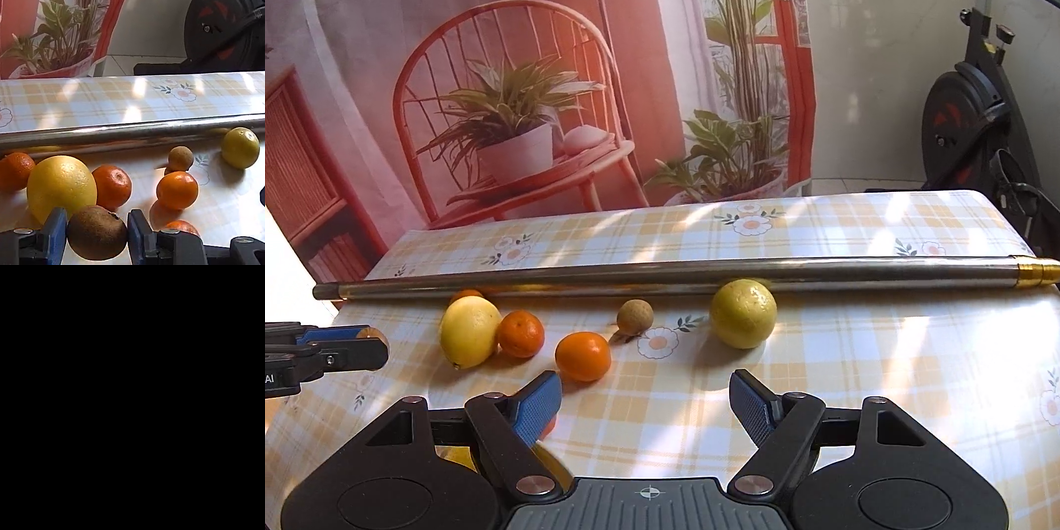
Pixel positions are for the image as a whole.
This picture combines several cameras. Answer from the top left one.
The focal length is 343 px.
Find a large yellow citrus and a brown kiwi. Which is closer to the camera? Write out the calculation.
Large yellow citrus: pixel (60, 187), depth ≈ 24.5 cm
Brown kiwi: pixel (97, 232), depth ≈ 13.2 cm
Depths: 13.2 < 24.5
Closer: brown kiwi
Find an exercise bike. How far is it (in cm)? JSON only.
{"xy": [261, 18], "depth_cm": 106.2}
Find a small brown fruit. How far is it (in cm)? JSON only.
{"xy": [180, 158], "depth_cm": 34.0}
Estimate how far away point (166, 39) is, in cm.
159.9
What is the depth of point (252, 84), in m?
0.563
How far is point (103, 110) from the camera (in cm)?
41.5
